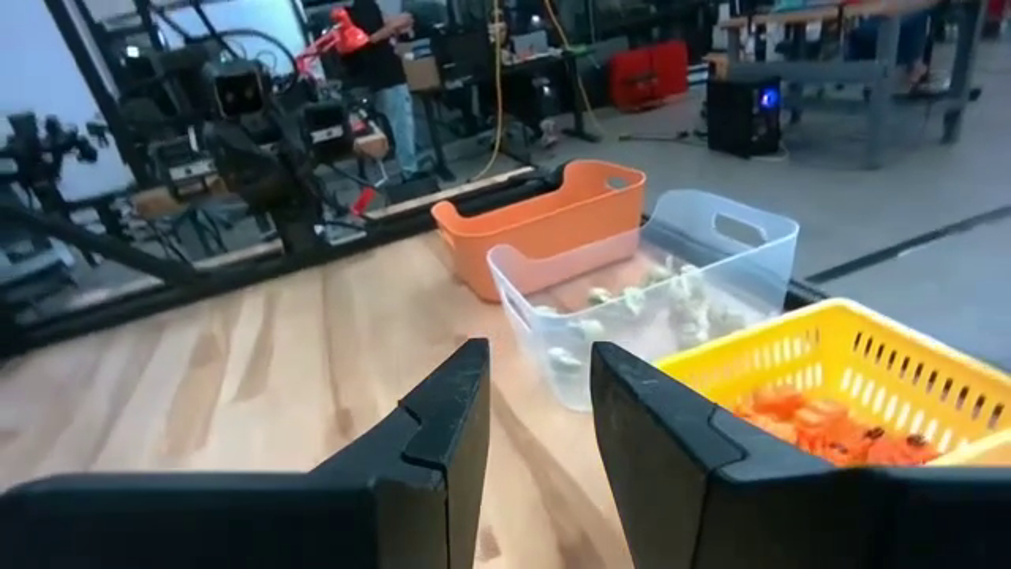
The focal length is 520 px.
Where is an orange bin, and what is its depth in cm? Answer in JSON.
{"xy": [588, 212], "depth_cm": 47.9}
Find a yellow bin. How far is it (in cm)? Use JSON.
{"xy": [833, 350], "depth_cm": 30.1}
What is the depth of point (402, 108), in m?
3.600
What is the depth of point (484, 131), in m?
4.540
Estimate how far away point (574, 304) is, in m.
0.470
